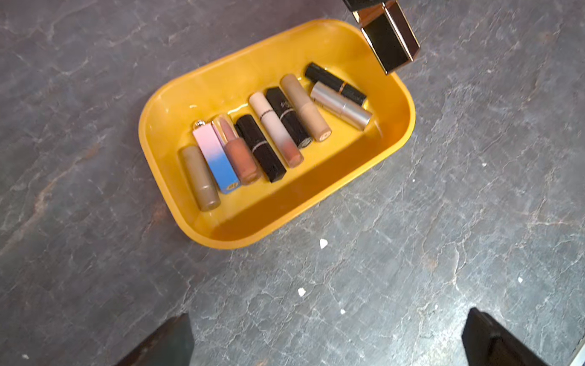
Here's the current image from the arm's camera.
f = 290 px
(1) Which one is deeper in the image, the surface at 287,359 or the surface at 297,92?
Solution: The surface at 297,92, it's more distant.
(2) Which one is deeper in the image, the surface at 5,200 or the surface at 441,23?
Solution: The surface at 441,23, it's more distant.
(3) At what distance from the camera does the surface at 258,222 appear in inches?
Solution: 12.0 inches, roughly.
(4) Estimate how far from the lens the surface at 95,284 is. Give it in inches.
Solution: Estimated at 11.7 inches.
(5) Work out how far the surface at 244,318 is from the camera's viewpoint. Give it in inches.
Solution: Its depth is about 11.2 inches.
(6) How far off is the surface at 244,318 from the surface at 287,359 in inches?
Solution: I get 2.1 inches.
